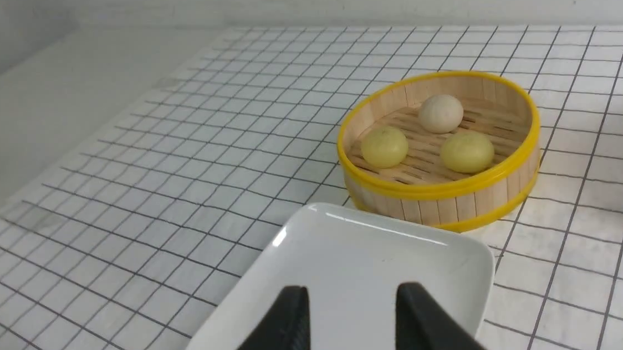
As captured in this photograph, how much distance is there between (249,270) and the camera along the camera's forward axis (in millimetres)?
532

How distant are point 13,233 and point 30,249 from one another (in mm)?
69

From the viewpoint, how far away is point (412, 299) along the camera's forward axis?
103 millimetres

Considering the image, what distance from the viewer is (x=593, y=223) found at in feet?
1.557

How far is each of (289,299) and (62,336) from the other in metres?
0.555

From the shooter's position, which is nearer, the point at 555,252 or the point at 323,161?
the point at 555,252

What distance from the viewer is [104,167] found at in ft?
2.770

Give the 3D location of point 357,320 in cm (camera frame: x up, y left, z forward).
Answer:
(-13.6, -4.2, 46.1)

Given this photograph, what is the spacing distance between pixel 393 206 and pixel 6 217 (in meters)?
0.636

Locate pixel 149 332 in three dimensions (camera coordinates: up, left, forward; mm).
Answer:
(-166, 170, 532)

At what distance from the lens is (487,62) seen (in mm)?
749

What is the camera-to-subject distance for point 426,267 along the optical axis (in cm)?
48.2

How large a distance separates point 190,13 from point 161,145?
20.28 inches

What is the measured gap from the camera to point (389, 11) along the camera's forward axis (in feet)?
3.041

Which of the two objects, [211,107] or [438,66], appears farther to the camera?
[211,107]

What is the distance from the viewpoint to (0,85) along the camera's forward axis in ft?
4.489

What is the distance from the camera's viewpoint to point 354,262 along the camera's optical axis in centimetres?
51.5

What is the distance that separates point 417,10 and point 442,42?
96mm

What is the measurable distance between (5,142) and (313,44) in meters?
0.661

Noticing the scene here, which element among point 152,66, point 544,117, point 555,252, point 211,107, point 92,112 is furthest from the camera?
point 152,66

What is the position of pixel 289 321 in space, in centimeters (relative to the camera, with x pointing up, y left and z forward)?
(-2.8, 0.4, 9.5)

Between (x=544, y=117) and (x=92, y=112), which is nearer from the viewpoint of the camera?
(x=544, y=117)

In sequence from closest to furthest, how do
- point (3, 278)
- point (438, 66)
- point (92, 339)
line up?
point (92, 339) → point (3, 278) → point (438, 66)
